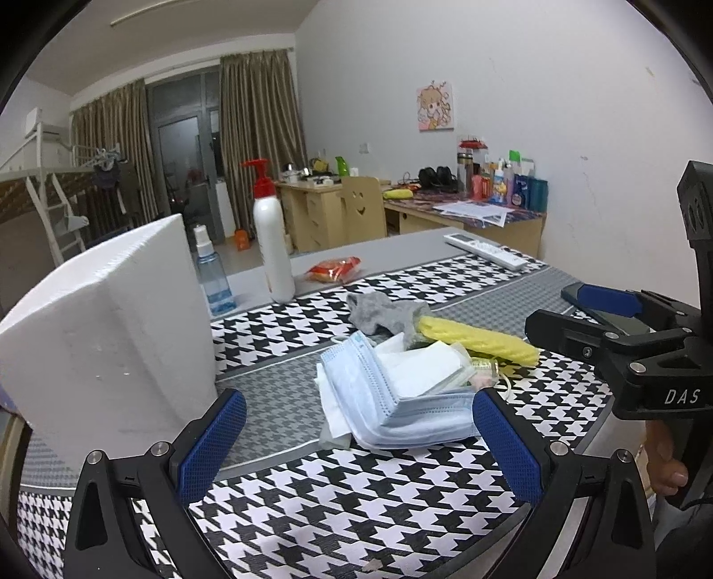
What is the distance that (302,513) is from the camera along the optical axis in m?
0.141

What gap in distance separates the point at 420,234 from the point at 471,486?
0.561 m

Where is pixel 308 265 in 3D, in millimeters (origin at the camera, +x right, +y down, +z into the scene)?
(-93, -83, 496)

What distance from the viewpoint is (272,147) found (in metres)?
3.122

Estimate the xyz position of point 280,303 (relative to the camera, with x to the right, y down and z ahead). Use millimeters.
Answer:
(-112, -10, 379)

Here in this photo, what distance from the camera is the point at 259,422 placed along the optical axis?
208mm

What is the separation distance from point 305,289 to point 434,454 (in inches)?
11.96

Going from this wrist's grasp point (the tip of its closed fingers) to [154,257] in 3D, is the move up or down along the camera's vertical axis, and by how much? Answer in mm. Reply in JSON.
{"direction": "up", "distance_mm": 70}

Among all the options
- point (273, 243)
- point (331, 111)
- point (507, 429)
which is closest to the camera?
point (507, 429)

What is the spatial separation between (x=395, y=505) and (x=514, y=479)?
10.9cm

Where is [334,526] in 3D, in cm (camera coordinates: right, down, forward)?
(-1.5, 13.6, 13.3)

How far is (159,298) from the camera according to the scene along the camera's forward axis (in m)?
0.144

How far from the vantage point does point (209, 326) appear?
28.0 centimetres

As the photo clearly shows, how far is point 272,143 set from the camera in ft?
10.171

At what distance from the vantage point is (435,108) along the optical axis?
124.6 centimetres

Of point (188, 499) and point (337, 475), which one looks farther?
point (337, 475)

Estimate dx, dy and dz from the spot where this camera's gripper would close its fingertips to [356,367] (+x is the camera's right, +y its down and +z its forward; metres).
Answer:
(-0.002, 0.007, 0.070)

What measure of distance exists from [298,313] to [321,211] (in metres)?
1.619

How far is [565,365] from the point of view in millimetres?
230

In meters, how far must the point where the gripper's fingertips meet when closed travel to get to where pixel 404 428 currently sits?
0.056

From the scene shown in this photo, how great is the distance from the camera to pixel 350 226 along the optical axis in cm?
138.3

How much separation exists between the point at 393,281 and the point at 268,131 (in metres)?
3.716

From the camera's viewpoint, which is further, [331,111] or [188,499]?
[331,111]

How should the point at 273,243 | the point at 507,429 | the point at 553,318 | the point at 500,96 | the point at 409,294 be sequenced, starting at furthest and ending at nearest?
1. the point at 500,96
2. the point at 409,294
3. the point at 273,243
4. the point at 553,318
5. the point at 507,429

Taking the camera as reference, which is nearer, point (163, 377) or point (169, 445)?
point (169, 445)

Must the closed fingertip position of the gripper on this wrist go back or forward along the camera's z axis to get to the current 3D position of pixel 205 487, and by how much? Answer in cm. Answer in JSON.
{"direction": "back", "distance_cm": 6.5}

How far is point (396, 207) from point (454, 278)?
67.9 centimetres
